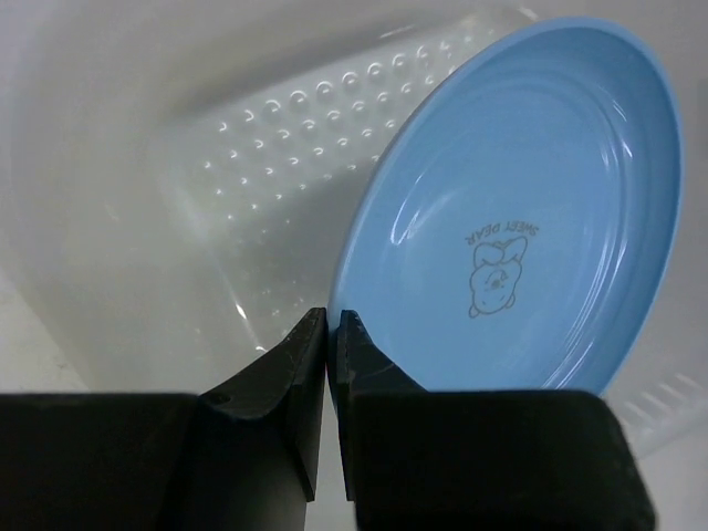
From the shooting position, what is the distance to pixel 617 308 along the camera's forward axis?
0.724 feet

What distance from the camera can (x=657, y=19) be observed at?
1.055 feet

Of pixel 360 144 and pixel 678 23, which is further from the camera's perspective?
pixel 678 23

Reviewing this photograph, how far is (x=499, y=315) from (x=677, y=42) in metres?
0.298

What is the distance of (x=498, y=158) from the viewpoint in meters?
0.168

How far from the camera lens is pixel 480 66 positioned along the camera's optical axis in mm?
138

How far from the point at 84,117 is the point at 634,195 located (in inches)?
11.55

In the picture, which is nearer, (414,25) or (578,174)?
(578,174)

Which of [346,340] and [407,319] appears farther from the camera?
[407,319]

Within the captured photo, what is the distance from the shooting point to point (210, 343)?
0.302m

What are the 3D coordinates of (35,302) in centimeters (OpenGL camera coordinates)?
(-20.0, -1.9, -26.7)

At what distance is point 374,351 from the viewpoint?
102mm

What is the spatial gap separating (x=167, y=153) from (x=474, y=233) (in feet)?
0.630

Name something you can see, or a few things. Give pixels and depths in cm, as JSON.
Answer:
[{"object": "blue plate", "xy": [520, 222], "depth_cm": 18.6}, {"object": "bin", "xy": [256, 188], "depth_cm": 28.0}]

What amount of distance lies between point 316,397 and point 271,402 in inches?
1.89

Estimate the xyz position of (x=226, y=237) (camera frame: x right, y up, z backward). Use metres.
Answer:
(-0.086, 0.023, -0.283)

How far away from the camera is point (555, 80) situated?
15.6 cm

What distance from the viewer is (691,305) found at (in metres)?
0.408
